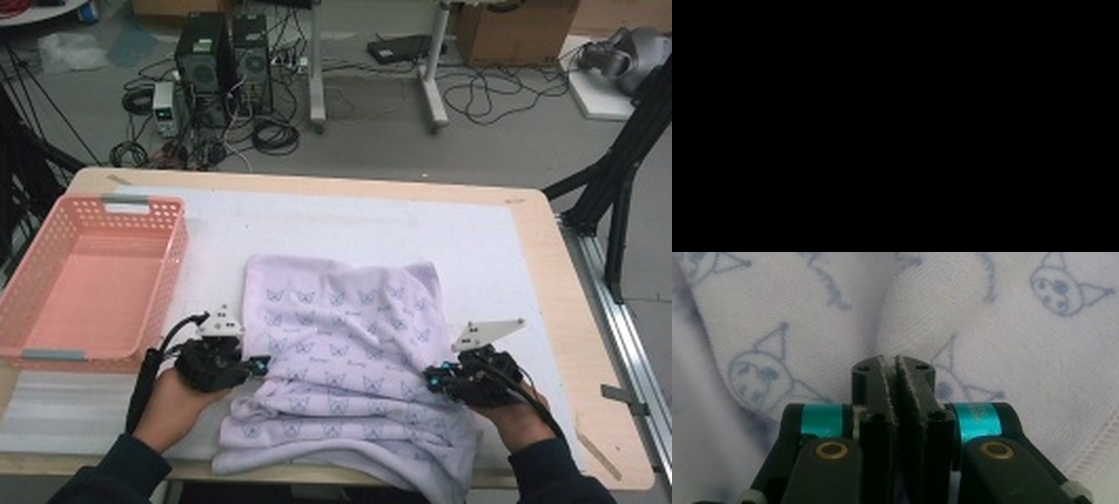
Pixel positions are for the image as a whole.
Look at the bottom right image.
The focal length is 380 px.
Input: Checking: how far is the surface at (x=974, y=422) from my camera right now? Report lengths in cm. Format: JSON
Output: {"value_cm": 8}
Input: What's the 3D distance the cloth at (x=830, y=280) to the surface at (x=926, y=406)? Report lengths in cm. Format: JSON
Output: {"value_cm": 7}
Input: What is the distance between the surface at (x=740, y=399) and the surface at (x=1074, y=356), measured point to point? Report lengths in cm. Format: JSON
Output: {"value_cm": 10}
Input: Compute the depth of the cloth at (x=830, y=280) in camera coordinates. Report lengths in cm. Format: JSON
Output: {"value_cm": 13}
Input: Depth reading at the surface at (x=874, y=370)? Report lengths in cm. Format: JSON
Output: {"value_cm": 10}
